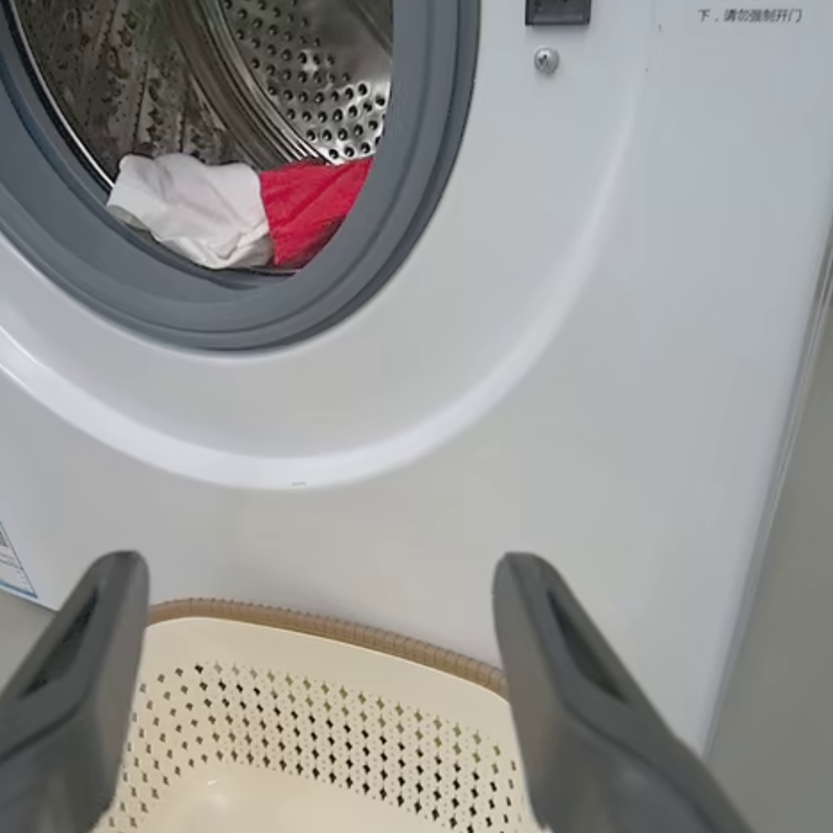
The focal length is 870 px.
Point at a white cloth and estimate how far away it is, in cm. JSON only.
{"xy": [187, 200], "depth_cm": 53.4}
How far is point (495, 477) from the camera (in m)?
0.417
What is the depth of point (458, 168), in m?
0.359
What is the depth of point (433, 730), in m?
0.536
